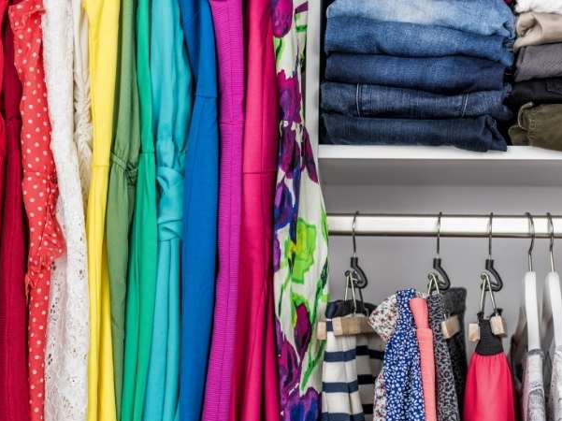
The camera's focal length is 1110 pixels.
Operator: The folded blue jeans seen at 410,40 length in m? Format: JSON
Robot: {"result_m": 0.27}
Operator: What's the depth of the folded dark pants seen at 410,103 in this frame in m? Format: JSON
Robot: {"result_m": 1.61}
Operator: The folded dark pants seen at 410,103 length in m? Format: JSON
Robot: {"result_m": 0.28}
